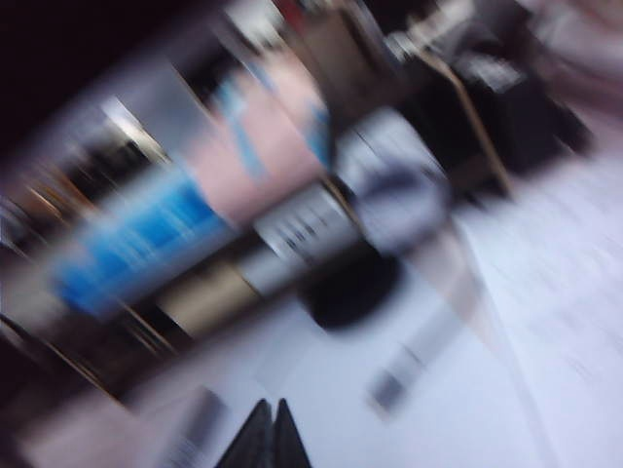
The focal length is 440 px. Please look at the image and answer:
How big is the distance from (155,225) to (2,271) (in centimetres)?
47.2

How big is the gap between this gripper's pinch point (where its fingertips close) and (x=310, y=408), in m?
0.269

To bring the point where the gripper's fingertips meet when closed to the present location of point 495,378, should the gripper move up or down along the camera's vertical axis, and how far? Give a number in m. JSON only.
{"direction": "down", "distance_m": 0.052}

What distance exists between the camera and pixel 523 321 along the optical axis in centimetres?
29.1

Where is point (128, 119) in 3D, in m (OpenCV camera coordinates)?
(-0.214, -0.129, 0.507)

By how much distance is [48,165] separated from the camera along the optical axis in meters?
0.465

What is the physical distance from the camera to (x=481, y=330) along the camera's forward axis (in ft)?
1.009

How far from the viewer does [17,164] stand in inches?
18.47

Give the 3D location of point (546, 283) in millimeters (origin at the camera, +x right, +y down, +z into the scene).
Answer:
(157, 35, 304)

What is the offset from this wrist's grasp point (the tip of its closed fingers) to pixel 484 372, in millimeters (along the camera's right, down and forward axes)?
(114, 51, 185)

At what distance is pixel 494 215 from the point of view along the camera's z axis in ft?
1.293

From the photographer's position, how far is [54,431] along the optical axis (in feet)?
1.917

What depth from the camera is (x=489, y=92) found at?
391mm

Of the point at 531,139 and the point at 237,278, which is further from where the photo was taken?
the point at 237,278

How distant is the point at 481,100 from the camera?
40.9cm

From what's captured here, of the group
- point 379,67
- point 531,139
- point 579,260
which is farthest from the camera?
point 379,67

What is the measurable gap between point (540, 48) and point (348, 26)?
0.743 feet

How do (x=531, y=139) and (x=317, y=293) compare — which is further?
(x=317, y=293)

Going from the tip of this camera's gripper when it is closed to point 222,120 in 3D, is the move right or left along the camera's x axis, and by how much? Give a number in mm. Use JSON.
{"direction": "left", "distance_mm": 79}

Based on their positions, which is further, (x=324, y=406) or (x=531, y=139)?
(x=531, y=139)

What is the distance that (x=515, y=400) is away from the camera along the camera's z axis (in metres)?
0.255

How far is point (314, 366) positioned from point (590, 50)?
1.259ft

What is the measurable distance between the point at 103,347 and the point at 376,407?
314 mm

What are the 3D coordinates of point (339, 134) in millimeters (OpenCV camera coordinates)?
(23, -104, 469)

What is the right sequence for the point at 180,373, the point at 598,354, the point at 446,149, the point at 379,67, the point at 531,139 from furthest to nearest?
the point at 379,67 > the point at 180,373 > the point at 446,149 > the point at 531,139 > the point at 598,354

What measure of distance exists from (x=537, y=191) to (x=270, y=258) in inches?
9.99

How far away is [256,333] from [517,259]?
27.4cm
